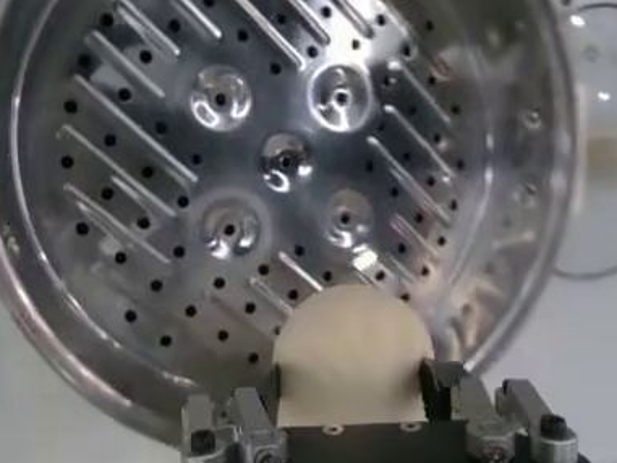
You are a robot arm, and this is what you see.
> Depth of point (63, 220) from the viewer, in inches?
11.2 inches
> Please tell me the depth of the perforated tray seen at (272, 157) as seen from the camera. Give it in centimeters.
31.3 centimeters
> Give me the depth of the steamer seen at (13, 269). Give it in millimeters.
225 millimeters
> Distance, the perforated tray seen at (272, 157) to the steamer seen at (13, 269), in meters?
0.148 meters
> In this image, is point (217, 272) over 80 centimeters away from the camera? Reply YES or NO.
NO
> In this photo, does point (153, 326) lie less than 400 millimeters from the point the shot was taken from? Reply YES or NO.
YES
